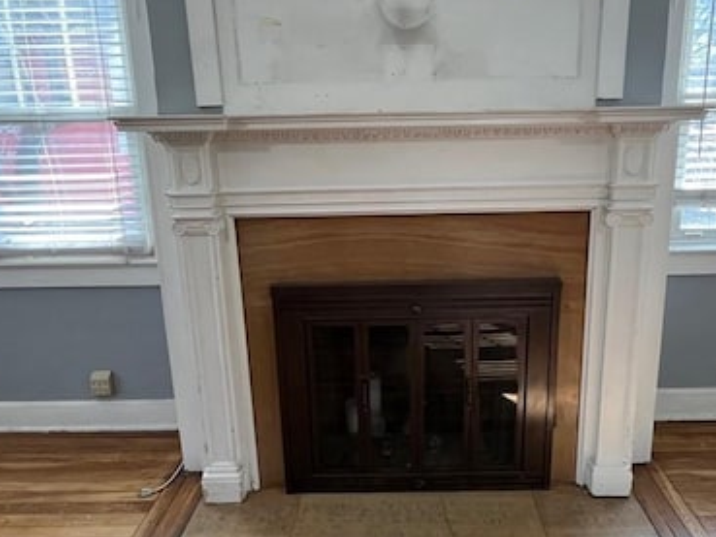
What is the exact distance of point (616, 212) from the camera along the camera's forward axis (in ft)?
6.31

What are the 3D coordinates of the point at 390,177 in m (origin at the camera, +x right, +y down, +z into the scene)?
(0.11, -0.31, 2.00)

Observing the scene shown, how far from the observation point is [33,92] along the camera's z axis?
2.48 meters

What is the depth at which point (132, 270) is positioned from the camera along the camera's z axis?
2.63m

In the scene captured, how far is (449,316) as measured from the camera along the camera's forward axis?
2103 millimetres

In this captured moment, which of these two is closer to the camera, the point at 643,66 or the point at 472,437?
the point at 643,66

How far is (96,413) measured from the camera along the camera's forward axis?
2843 mm

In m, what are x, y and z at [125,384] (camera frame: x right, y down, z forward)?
(-1.01, 0.50, 2.80)

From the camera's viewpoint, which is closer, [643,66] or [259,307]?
[643,66]

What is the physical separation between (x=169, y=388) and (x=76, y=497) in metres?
0.54

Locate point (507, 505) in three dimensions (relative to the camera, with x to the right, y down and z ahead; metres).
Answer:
(0.54, 0.84, 2.18)

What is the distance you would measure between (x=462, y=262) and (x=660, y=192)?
0.73 m

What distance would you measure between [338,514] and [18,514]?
116cm

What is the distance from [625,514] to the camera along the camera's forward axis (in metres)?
2.10

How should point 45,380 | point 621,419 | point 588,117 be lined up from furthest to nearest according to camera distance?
point 45,380 → point 621,419 → point 588,117

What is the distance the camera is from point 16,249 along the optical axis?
2.66 metres

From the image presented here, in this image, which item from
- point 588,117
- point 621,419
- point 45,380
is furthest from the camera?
point 45,380

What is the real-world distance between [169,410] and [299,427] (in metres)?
0.83

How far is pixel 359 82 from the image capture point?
1.90m

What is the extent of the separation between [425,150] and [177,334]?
111 centimetres

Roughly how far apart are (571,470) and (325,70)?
1689 millimetres

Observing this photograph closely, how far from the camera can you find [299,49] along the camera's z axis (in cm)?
188

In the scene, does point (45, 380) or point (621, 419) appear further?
point (45, 380)
